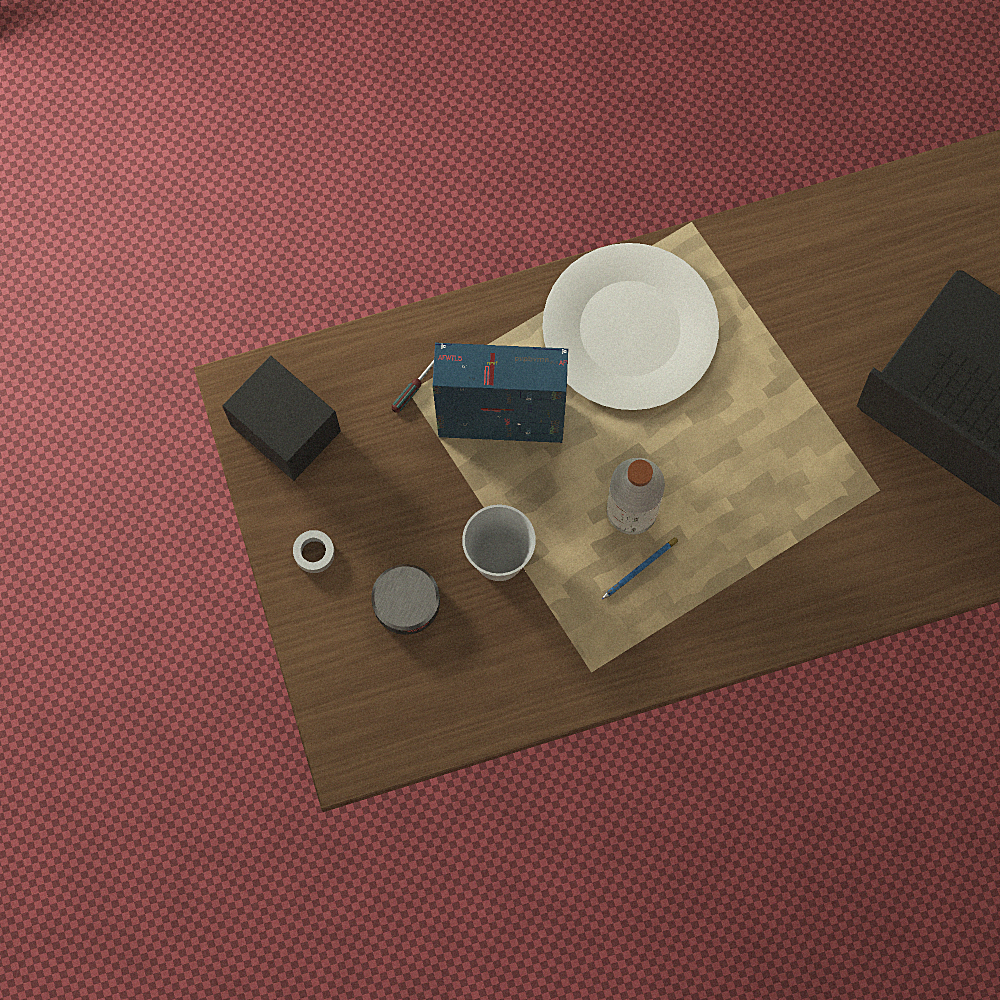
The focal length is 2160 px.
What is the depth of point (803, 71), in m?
3.649
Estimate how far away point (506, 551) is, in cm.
273.7
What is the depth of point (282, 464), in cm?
272.2
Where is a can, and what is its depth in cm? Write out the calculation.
Location: (405, 599)
Edges: (405, 564), (405, 634)
Size in pixels = 634 - 564 = 70 px
True size ≈ 8.8 cm
Depth = focal length × true size / size in pixels = 2160 × 8.8 / 70 = 271.5 cm
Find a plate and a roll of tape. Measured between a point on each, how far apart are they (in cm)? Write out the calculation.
Plate: at (632, 325), depth ≈ 281.3 cm
Roll of tape: at (310, 538), depth ≈ 273.0 cm
Difference across the image ≈ 49.6 cm
Depth difference = 281.3 - 273.0 = 8.3 cm
Distance = √(difference across the image² + depth difference²) = √(49.6² + 8.3²) = 50.3 cm
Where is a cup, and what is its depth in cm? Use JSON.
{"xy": [498, 541], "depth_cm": 274.0}
